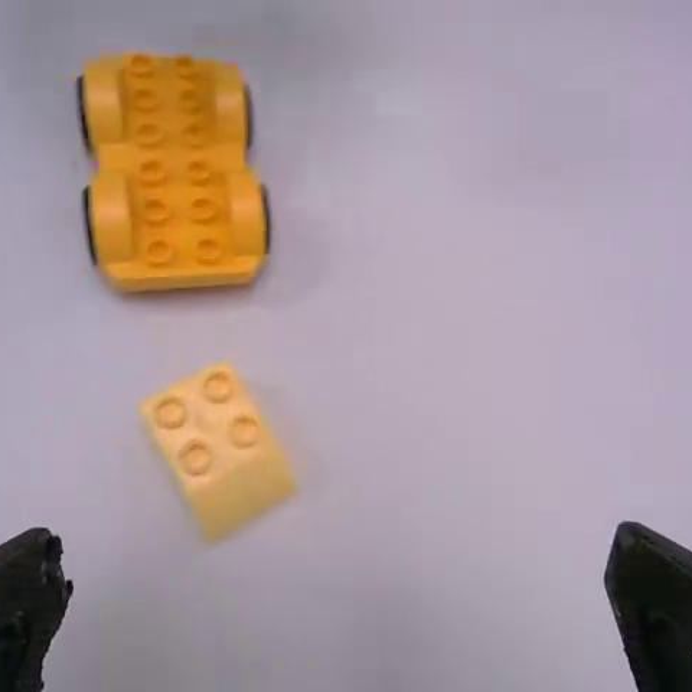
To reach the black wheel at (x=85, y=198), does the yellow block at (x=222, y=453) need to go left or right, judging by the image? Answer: Left.
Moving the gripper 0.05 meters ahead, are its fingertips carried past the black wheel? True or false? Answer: False.
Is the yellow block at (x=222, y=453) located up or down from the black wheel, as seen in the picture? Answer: Down.
